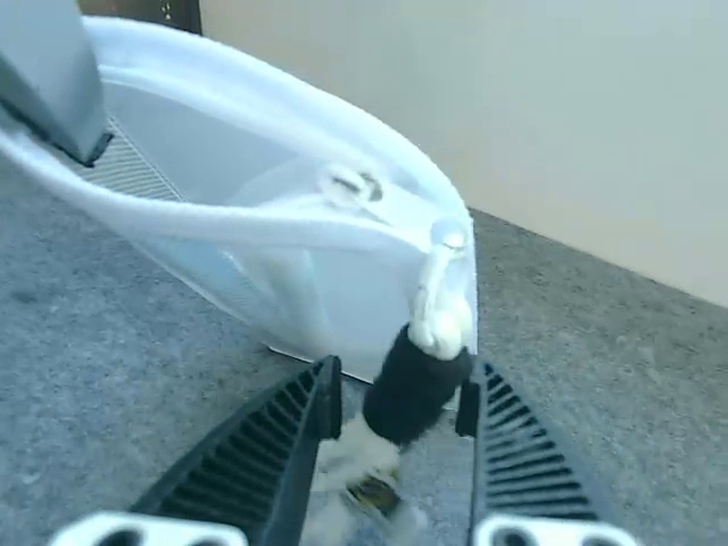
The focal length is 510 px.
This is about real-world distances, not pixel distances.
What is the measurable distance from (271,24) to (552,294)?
1.420 feet

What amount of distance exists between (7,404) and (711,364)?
0.403m

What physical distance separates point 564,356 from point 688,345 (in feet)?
0.294

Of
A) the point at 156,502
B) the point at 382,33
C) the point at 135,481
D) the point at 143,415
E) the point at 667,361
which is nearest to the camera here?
the point at 156,502

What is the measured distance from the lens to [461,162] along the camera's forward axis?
1.589 feet

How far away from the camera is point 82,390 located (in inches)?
10.66

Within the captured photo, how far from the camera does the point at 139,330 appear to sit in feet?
1.025

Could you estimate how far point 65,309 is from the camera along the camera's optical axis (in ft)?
1.060

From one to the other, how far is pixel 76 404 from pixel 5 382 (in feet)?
0.149

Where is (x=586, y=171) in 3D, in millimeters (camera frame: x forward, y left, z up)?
(412, -167, 82)

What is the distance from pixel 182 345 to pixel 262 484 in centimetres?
23.8

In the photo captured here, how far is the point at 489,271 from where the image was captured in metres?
0.396

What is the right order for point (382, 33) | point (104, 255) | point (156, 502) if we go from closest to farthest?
point (156, 502) < point (104, 255) < point (382, 33)

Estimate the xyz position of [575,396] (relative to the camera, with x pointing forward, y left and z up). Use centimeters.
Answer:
(29.2, -11.2, -7.0)

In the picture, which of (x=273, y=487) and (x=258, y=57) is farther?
(x=258, y=57)

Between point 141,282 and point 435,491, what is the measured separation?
0.241 metres

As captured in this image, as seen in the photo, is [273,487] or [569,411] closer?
[273,487]

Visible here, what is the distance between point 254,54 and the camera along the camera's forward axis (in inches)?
24.23

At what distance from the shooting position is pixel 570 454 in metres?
0.094

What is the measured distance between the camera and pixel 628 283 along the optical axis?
1.297 feet

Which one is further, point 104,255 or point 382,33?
point 382,33

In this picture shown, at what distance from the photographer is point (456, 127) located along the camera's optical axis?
474 millimetres

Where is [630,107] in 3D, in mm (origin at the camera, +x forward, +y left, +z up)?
(373, -184, 120)
